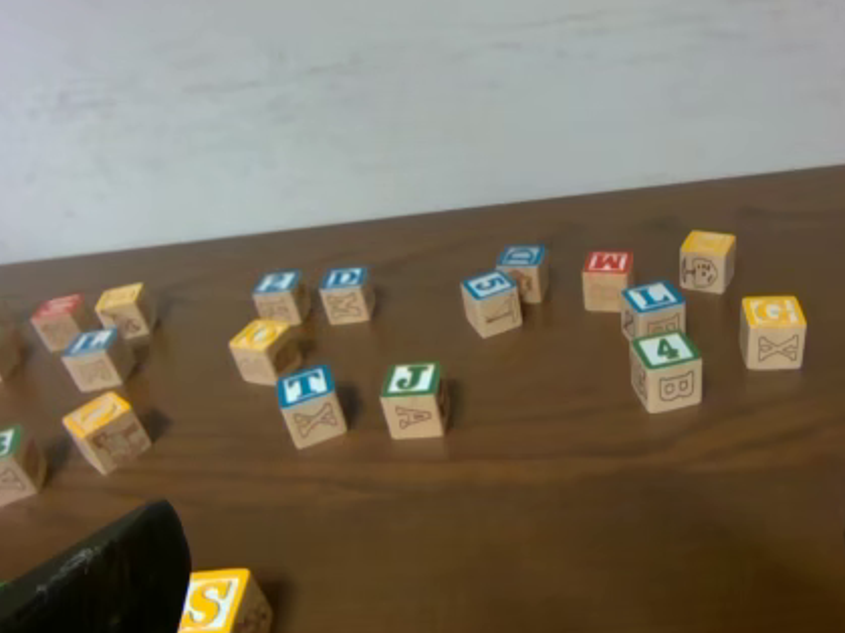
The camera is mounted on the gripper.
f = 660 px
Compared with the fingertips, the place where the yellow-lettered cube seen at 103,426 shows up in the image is higher.
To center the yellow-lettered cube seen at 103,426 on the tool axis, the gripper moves 220 millimeters to the left and 139 millimeters down.
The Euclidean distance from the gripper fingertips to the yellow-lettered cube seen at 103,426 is 345 millimeters.
